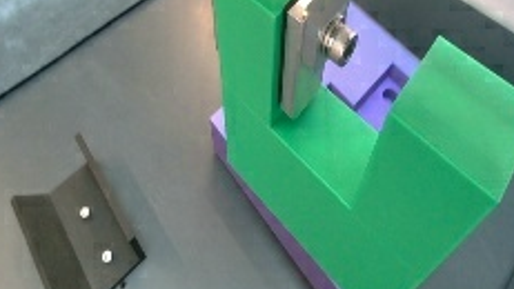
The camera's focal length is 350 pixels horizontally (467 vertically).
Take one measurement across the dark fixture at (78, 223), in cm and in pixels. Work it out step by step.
Physical size ≈ 9.3 cm
Edges: (30, 248), (117, 205)
Size in pixels = √((117 - 30)² + (248 - 205)²) = 97 px
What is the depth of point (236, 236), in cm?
38.7
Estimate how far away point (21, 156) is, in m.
0.43
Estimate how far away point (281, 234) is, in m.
0.37
